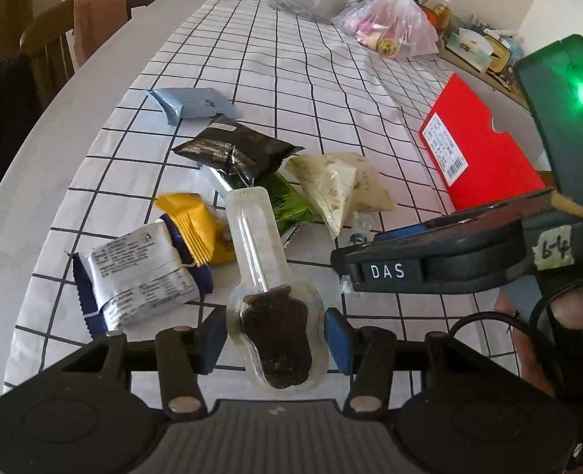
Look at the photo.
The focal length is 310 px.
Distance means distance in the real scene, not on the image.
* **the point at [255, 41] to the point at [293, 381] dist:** 19.4 in
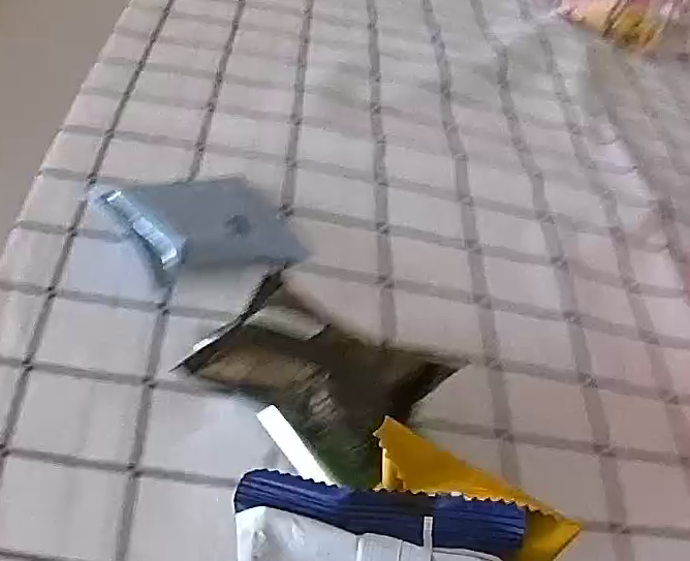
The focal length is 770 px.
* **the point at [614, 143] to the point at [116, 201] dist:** 13.8 in
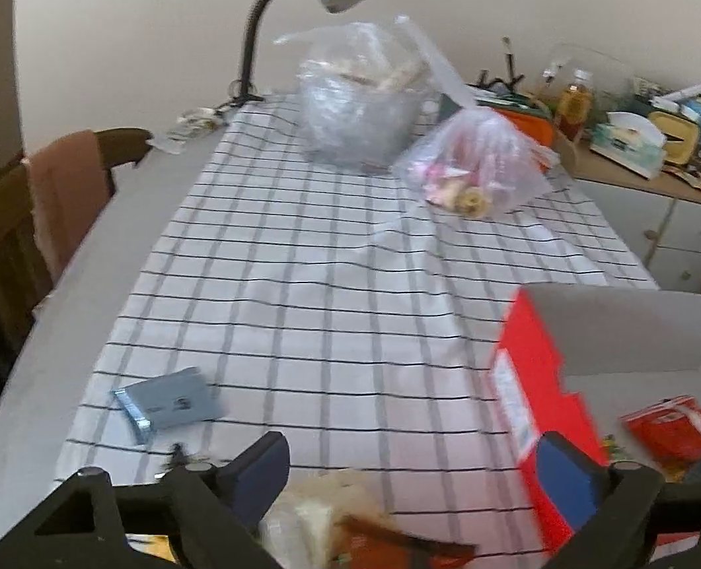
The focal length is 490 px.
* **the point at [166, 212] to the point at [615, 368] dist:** 23.2 in
